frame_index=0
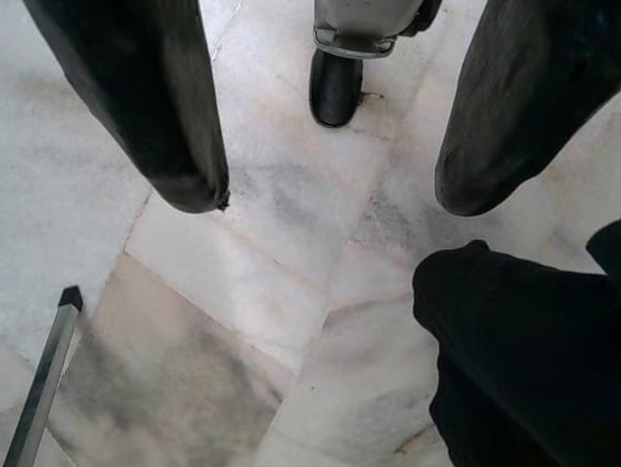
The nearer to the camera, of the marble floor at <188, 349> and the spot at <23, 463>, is the spot at <23, 463>.
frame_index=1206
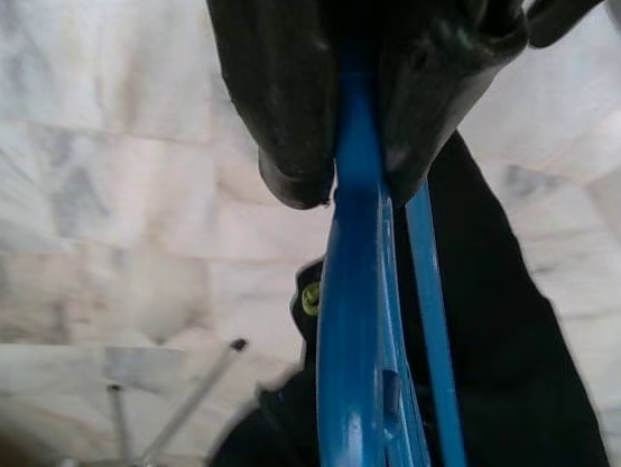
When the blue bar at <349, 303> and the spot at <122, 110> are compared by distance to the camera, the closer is the blue bar at <349, 303>.
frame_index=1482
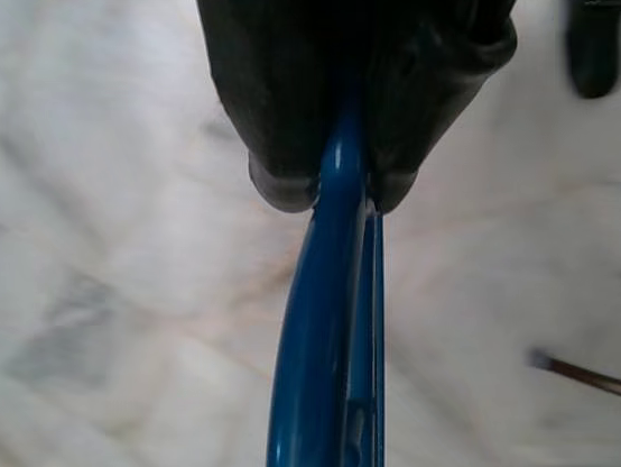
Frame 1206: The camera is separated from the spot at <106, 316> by 109.2 centimeters.
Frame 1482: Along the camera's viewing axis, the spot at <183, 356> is 71.1 centimeters out.
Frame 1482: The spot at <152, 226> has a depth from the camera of 69.4 centimeters.
